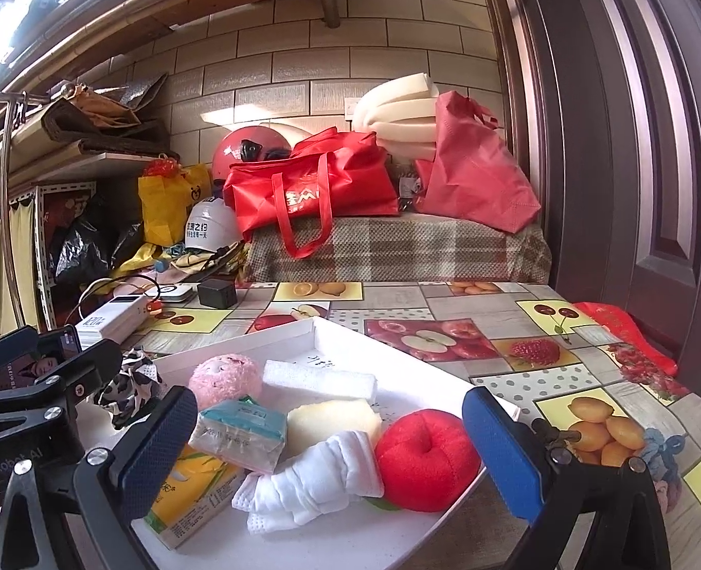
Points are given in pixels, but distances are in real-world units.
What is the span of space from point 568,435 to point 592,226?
690 mm

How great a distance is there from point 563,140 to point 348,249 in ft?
2.002

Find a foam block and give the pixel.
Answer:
(318,380)

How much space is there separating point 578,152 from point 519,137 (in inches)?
8.32

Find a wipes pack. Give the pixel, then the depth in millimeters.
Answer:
(241, 434), 150 millimeters

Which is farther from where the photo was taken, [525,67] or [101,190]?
[101,190]

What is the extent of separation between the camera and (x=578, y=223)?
0.631m

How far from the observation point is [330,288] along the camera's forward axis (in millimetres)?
572

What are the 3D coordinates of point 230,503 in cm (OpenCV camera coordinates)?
(-7.2, 13.4, 15.1)

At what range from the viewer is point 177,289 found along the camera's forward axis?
0.537 metres

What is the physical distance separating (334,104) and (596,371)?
1022mm

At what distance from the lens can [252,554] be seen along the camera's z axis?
12.0cm

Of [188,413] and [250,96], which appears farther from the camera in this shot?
[250,96]

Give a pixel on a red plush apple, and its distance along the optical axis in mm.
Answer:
(429, 460), 149 mm

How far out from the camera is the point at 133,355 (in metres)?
0.195

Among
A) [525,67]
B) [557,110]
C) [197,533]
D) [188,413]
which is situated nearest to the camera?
[188,413]

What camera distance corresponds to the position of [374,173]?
69.7 cm

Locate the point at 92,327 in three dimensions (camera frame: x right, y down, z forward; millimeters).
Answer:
(-335, 52, 311)

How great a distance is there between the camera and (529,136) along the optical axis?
71.6 centimetres

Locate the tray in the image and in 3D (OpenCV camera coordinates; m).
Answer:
(282, 565), at (-0.033, 0.148, 0.116)

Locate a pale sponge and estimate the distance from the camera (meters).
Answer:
[334, 421], 0.206 meters

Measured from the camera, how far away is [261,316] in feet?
1.536
